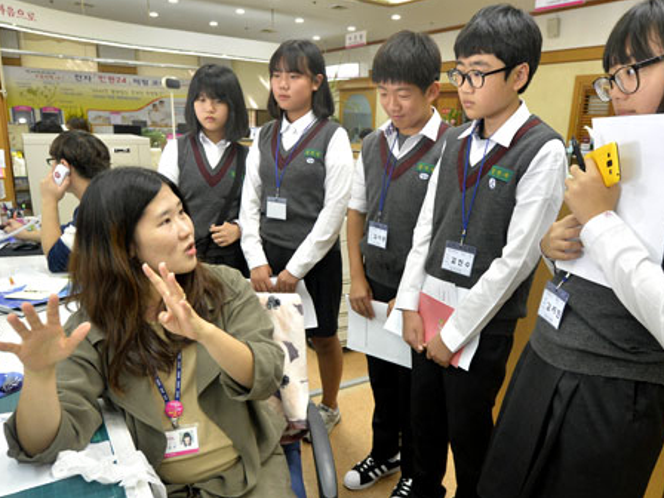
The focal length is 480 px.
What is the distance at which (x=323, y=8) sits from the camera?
7.94 metres

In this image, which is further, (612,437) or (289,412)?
(289,412)

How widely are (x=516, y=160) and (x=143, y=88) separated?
13.9 ft

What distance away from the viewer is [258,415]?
1.16m

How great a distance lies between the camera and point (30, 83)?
340cm

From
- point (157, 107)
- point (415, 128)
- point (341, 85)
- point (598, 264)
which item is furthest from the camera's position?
point (341, 85)

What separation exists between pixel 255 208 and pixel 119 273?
1.05 meters

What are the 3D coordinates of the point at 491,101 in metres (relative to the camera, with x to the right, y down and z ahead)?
(0.43, -0.40, 1.28)

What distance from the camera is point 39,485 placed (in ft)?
2.81

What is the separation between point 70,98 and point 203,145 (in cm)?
255

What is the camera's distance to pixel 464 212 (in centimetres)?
135

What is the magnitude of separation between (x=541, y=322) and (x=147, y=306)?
0.93 m

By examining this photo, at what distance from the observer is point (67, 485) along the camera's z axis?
860 millimetres

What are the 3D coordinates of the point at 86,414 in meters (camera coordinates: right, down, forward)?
(-0.50, 0.34, 0.98)

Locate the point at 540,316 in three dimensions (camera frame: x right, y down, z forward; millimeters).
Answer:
(481, 156, 1102)

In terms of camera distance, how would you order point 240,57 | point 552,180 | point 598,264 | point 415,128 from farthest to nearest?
point 240,57, point 415,128, point 552,180, point 598,264

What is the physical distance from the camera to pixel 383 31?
9879mm

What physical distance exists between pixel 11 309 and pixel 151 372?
913 millimetres

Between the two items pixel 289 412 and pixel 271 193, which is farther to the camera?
pixel 271 193

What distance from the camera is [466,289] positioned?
4.52 ft

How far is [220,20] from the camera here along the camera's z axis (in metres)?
9.02

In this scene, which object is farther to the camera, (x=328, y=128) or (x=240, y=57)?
(x=240, y=57)

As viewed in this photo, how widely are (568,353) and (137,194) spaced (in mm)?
1005
